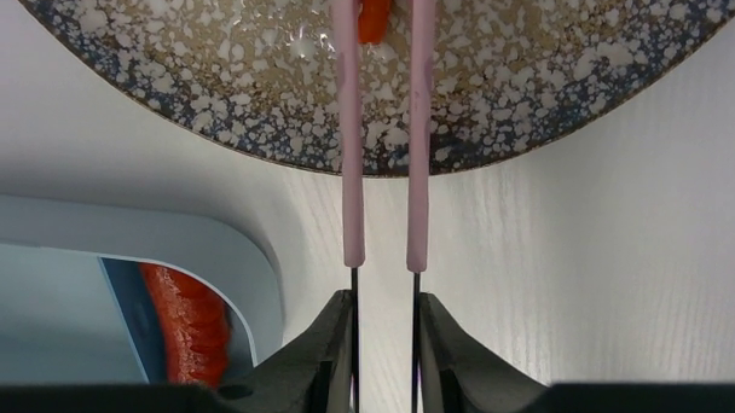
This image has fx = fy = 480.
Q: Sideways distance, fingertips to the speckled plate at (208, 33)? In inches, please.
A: That's 2.4 in left.
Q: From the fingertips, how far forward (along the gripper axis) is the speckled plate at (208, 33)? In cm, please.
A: Around 7.9 cm to go.
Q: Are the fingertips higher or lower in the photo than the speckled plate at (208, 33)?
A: In the photo, the fingertips appear lower than the speckled plate at (208, 33).
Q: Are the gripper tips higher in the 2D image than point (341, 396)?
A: Yes.
